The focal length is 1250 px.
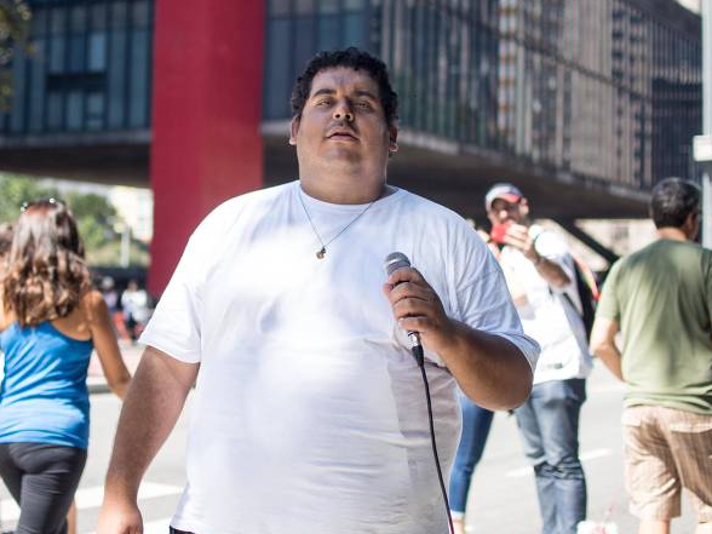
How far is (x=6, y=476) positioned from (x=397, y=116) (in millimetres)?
2413

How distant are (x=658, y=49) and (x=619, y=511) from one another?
51.3 metres

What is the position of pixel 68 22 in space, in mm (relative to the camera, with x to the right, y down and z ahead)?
(-8915, -7583, 38579)

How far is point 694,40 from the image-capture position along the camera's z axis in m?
61.0

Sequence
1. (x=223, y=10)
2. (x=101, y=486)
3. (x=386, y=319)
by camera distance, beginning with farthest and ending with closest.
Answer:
1. (x=223, y=10)
2. (x=101, y=486)
3. (x=386, y=319)

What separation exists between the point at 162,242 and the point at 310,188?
102 feet

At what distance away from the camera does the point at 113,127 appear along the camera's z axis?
3735 cm

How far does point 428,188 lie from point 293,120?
47.3 meters

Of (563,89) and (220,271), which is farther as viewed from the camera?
(563,89)

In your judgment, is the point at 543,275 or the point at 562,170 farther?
the point at 562,170

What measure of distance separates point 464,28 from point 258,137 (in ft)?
31.4

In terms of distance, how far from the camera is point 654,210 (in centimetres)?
556

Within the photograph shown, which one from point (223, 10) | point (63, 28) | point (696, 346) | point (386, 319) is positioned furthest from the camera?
point (63, 28)

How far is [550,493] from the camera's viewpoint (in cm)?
646

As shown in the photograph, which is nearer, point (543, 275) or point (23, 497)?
point (23, 497)

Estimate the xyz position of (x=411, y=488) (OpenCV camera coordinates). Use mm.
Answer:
(114, 461, 2597)

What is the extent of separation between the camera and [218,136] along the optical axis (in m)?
33.3

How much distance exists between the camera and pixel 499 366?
2560mm

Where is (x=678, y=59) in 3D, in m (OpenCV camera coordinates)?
(15.17, -9.73, 59.08)

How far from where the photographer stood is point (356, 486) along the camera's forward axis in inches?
101

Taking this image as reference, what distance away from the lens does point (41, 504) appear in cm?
441

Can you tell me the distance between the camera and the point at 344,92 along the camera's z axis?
2.81m

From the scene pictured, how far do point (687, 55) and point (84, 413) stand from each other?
58631 mm
